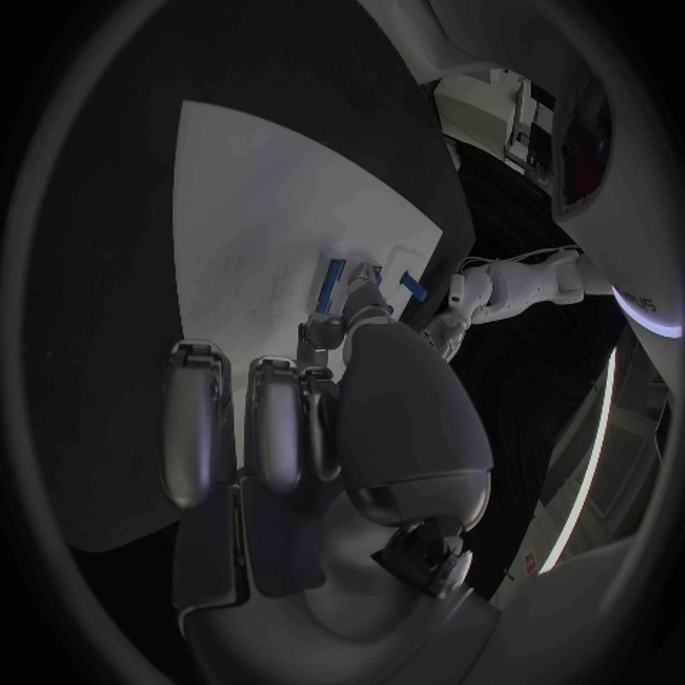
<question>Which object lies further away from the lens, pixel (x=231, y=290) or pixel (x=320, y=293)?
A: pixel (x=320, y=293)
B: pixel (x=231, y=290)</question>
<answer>A</answer>
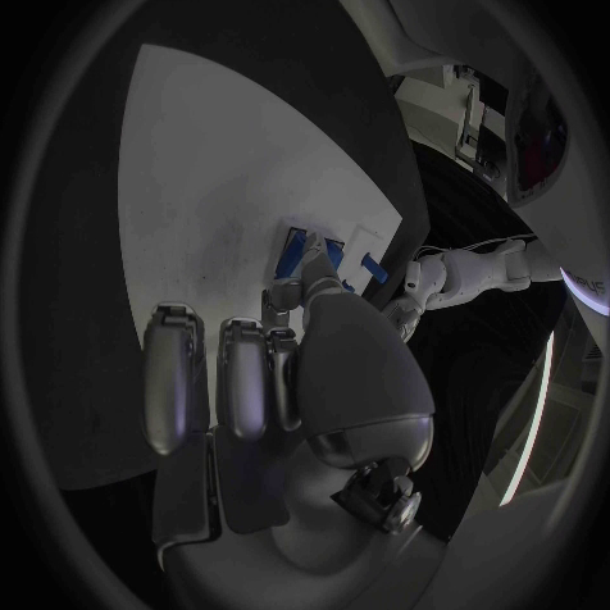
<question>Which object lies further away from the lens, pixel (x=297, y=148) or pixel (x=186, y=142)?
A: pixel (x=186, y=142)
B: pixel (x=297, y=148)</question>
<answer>B</answer>
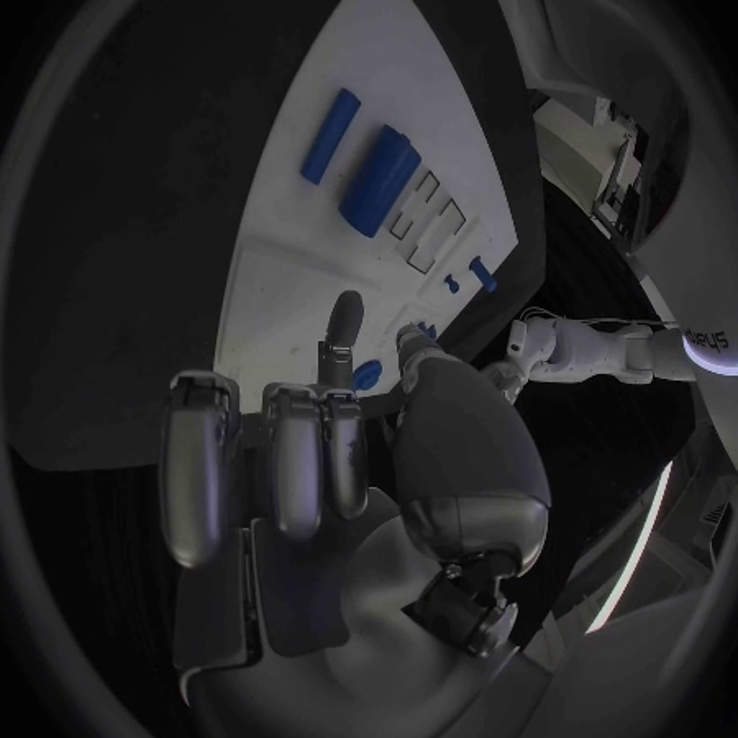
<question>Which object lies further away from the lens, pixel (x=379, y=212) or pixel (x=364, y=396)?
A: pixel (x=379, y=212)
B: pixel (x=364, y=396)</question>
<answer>B</answer>
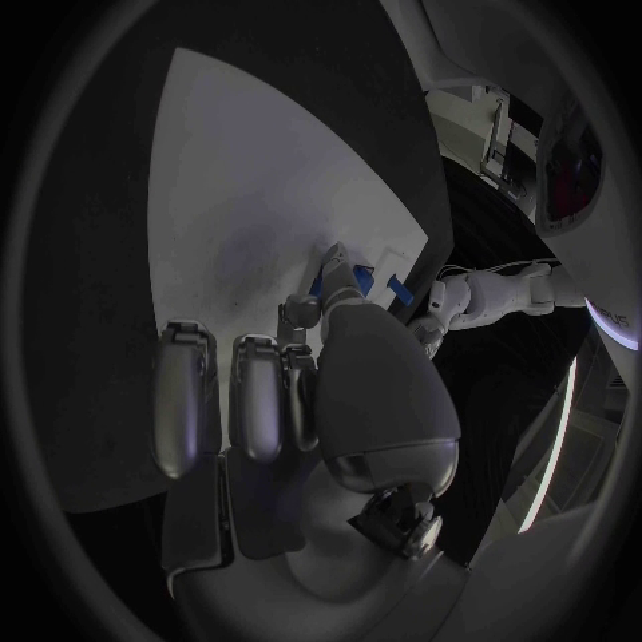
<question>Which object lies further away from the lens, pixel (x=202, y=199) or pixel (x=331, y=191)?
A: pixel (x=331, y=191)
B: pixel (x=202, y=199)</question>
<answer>A</answer>
